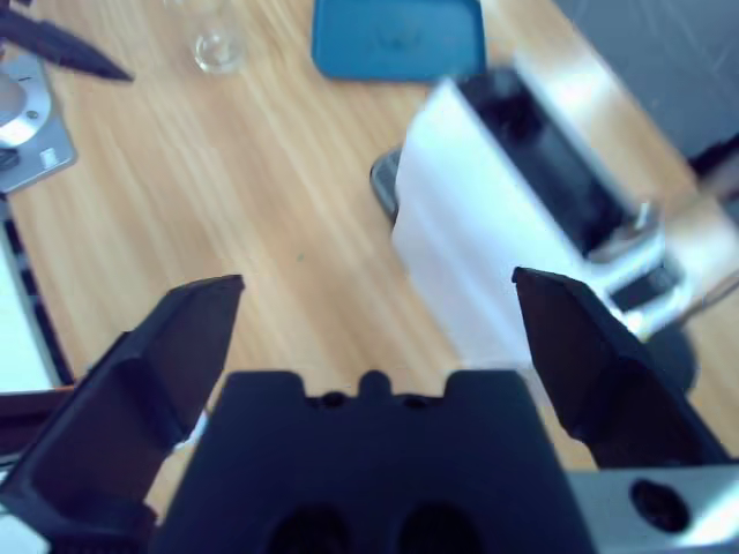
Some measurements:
**Question:** Need to know the nearer one: the point at column 622, row 381 or the point at column 685, row 19.
**Answer:** The point at column 622, row 381

**Question:** Pick the nearer of the point at column 9, row 344 and the point at column 714, row 154.
**Answer:** The point at column 9, row 344

**Question:** Which is closer to where the photo was taken from, the point at column 433, row 388 or the point at column 437, row 162?
**Answer:** The point at column 437, row 162

**Question:** Can you tell how far the point at column 709, row 57 is from the camera?
**Answer:** 1.499 m

**Question:** Measure the point at column 622, row 381 to the point at column 714, row 154, straight line.
**Answer:** 1.554 m

